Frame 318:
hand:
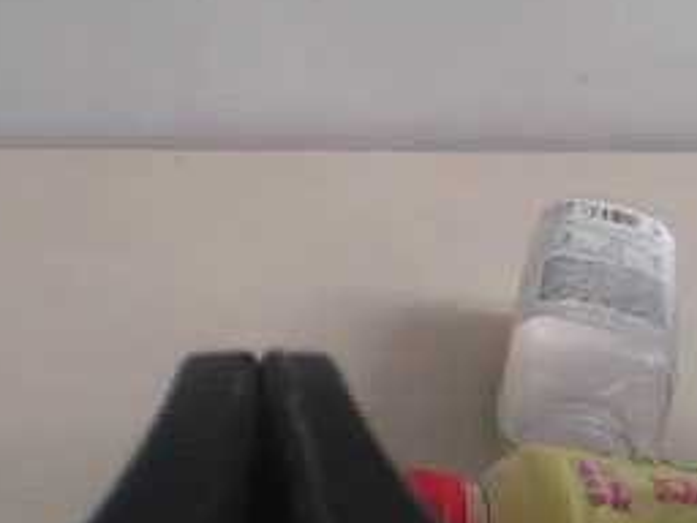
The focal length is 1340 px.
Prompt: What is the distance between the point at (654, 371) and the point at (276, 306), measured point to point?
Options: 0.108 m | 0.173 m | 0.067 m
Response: 0.173 m

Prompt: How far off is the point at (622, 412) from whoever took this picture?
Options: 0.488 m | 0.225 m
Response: 0.488 m

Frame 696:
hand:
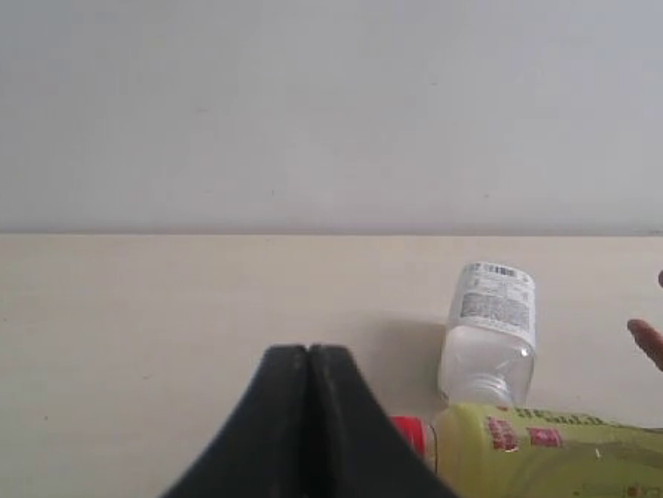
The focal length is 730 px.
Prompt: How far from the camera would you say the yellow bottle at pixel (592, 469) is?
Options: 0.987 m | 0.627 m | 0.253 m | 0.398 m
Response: 0.398 m

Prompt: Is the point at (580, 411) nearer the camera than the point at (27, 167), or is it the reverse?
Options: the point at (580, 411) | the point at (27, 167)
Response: the point at (580, 411)

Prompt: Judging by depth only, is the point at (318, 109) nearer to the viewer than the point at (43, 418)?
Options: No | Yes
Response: No

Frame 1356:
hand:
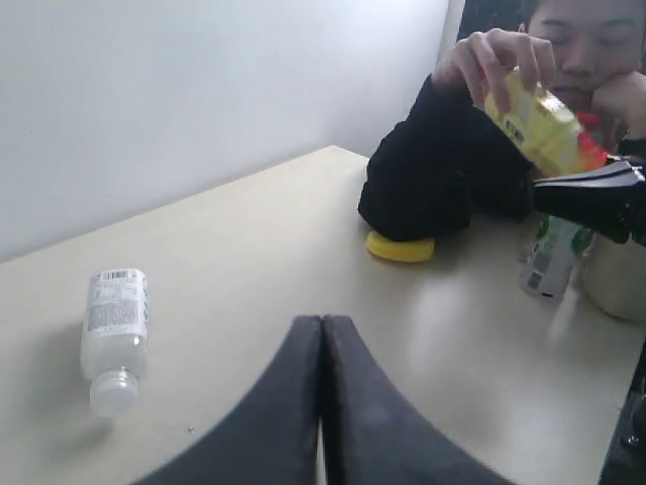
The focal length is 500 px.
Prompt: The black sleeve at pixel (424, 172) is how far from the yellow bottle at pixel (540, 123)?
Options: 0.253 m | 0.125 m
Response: 0.253 m

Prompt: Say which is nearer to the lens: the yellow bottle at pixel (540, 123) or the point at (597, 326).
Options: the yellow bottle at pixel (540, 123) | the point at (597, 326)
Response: the yellow bottle at pixel (540, 123)

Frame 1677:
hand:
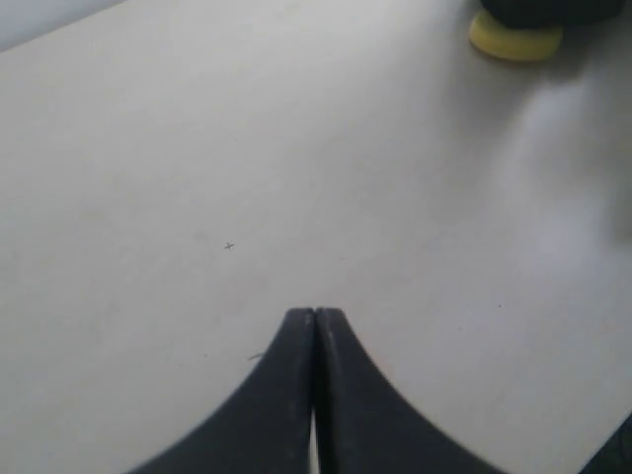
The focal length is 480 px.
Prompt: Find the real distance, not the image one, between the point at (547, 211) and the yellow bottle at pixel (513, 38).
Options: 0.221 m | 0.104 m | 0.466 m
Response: 0.221 m

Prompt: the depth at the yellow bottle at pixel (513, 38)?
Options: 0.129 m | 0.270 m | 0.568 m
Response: 0.568 m

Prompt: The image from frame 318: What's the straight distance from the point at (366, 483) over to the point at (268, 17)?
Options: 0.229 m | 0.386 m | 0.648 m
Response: 0.648 m

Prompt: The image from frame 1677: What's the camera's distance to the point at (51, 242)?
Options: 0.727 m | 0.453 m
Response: 0.453 m

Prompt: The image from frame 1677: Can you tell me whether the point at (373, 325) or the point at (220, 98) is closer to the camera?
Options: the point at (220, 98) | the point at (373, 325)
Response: the point at (373, 325)

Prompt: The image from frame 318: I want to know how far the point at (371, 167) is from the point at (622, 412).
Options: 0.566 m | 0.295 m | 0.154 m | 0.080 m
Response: 0.295 m

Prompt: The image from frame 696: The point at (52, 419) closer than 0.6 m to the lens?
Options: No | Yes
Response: Yes

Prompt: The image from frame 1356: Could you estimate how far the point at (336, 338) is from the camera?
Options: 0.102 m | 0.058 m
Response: 0.102 m

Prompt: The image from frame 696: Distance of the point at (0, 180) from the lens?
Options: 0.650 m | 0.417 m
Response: 0.650 m

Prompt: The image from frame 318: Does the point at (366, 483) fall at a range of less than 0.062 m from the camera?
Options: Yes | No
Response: No

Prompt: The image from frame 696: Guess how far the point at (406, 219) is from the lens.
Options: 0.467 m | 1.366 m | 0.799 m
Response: 0.799 m

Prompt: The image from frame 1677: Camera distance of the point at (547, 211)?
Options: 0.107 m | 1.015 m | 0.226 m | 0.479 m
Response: 0.479 m

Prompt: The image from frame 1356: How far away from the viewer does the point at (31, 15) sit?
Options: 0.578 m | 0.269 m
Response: 0.578 m

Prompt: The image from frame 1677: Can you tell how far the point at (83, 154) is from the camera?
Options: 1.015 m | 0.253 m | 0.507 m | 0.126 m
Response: 0.507 m

